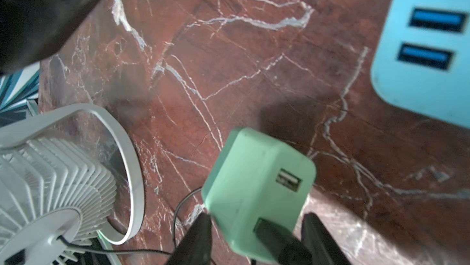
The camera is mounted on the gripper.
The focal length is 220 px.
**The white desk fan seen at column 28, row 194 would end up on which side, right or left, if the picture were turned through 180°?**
right

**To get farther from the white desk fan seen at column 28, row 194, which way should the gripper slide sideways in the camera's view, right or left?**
right

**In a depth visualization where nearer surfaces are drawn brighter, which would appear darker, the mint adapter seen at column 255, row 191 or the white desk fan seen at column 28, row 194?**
the white desk fan

